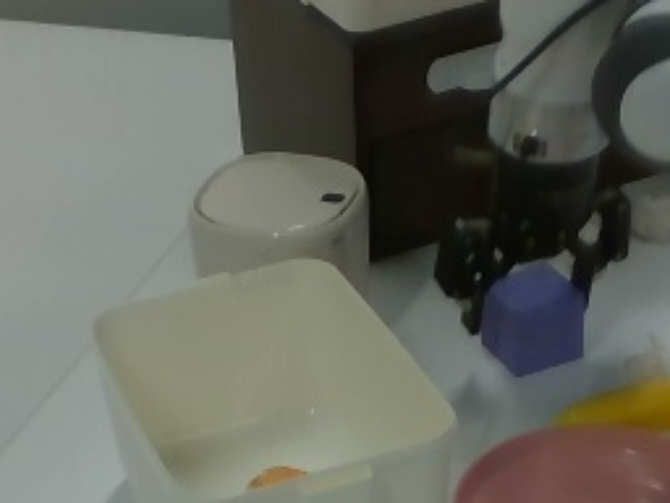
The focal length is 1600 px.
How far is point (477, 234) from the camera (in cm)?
116.3
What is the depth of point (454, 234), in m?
1.16
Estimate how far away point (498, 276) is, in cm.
118.1
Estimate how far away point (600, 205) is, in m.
1.18
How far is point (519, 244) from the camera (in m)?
1.17
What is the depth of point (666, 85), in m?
0.94
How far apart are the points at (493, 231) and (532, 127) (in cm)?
10.3
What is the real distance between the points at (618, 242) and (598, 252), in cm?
1.9
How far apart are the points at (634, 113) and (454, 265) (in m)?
0.24
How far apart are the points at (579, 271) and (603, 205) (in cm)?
6.4
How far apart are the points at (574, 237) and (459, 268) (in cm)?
8.9
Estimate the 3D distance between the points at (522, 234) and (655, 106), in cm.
23.2
